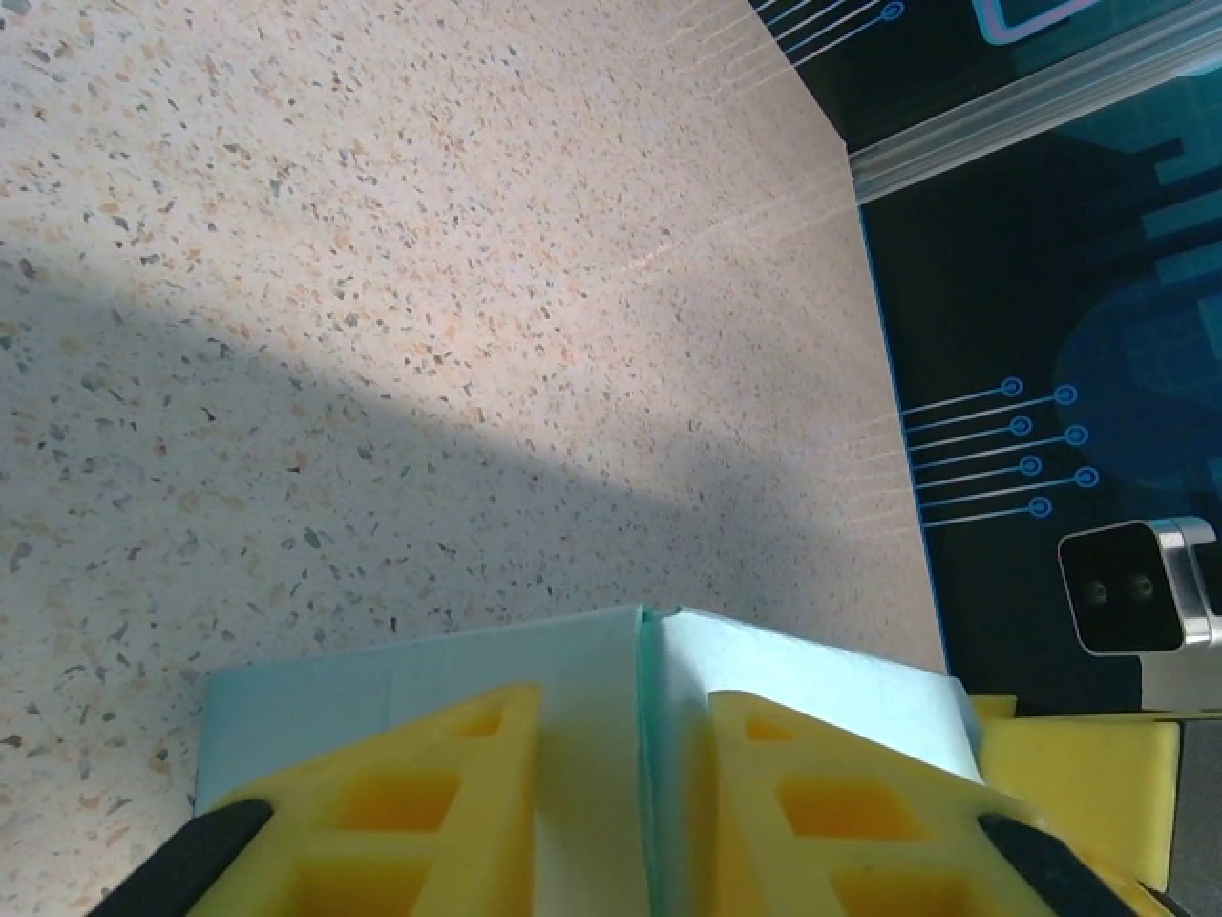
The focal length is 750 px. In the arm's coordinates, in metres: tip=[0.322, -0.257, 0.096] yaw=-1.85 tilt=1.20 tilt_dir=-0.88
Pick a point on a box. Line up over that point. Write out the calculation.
Box: at (573, 661)
Going straight down, the gripper lands at: (621, 730)
Error right in the picture: about -0.009 m
Error up in the picture: about 0.008 m
Picture right, in the arm's axes = (cos(yaw), sin(yaw)) = (cos(-1.85), sin(-1.85)) = (-0.276, -0.961)
Picture up, in the arm's axes = (-sin(yaw), cos(yaw)) = (0.961, -0.276)
Move = error right * picture right + error up * picture up = -0.009 * (-0.276, -0.961) + 0.008 * (0.961, -0.276) = (0.010, 0.006) m
Target = tip + move = (0.322, -0.257) + (0.010, 0.006) = (0.332, -0.251) m
Length of the move = sqrt(0.010^2 + 0.006^2) = 0.012 m
Lined up already (within 0.02 m)? 0.012 < 0.02, so yes
